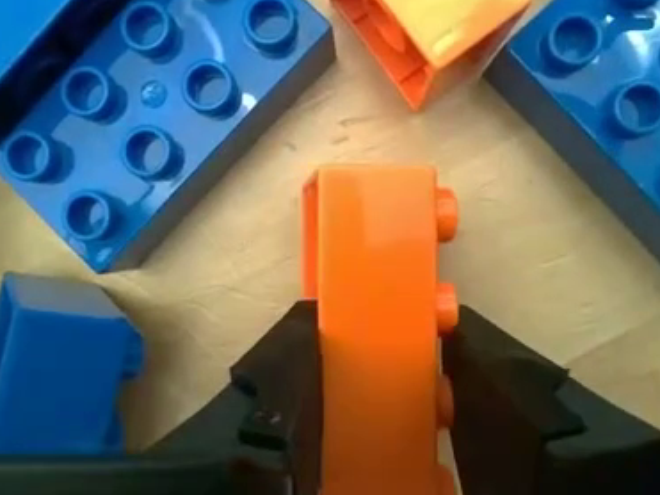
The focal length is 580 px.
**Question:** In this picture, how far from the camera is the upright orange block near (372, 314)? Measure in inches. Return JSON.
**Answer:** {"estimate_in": 3.6}

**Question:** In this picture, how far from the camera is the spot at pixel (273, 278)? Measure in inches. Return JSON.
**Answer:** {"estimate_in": 4.8}

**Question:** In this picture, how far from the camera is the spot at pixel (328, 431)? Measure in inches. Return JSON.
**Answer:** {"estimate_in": 3.6}

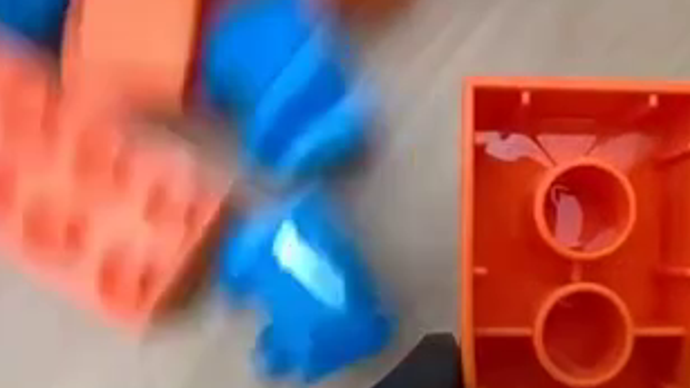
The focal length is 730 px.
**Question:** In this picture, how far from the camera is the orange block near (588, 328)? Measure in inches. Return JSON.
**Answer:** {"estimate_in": 3.7}

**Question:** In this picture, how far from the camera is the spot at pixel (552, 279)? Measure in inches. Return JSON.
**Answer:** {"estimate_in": 3.7}

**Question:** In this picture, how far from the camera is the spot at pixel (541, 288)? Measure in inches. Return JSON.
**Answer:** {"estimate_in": 3.8}

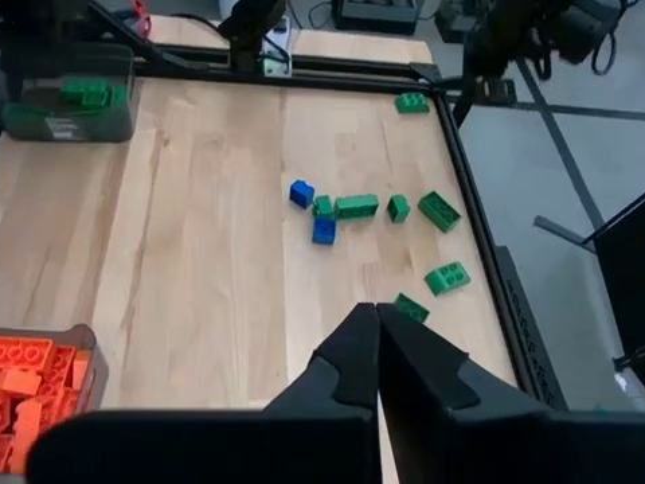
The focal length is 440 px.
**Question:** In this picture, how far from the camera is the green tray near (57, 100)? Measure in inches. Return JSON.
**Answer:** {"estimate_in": 27.1}

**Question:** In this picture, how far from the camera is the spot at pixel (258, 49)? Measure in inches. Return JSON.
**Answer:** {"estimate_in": 30.4}

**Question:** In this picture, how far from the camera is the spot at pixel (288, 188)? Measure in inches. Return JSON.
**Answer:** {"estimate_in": 26.9}

